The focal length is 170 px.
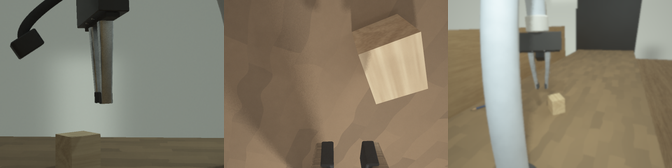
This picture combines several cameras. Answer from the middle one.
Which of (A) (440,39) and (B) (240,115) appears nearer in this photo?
(A) (440,39)

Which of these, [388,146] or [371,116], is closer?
[371,116]

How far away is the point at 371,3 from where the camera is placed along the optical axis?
0.156 metres

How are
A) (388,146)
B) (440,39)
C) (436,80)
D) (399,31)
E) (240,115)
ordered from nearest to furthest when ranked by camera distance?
(399,31) < (440,39) < (436,80) < (240,115) < (388,146)

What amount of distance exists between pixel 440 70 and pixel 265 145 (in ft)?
0.863

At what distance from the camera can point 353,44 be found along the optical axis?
7.02 inches

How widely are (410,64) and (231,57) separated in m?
0.177

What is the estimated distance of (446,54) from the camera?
0.186 metres

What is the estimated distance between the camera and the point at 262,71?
195 millimetres

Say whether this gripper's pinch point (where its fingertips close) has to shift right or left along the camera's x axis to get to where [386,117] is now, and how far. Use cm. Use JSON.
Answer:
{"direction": "right", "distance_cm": 6.2}

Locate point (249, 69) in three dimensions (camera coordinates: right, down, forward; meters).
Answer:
(-0.096, -0.016, 0.193)

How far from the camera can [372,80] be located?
140 mm

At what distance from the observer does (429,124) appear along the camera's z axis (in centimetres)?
24.8

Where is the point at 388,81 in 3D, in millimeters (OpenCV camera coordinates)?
(43, -2, 141)

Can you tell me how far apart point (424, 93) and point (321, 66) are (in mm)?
133

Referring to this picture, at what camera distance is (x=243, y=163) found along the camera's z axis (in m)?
0.296

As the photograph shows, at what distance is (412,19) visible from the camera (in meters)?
0.165

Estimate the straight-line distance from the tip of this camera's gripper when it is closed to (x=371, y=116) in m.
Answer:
0.132

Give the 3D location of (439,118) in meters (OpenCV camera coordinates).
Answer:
(0.144, 0.048, 0.241)

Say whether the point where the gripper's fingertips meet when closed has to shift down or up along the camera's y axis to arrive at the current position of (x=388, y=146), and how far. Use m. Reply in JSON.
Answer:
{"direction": "down", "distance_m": 0.056}

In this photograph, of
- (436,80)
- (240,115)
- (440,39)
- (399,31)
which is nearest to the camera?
(399,31)

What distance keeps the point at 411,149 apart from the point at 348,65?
188 mm

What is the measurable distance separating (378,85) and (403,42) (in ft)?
0.127

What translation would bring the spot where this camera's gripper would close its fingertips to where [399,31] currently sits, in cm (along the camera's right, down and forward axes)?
(4.1, -8.2, 1.8)

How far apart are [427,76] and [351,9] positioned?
0.118m

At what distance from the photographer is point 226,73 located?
0.196 m
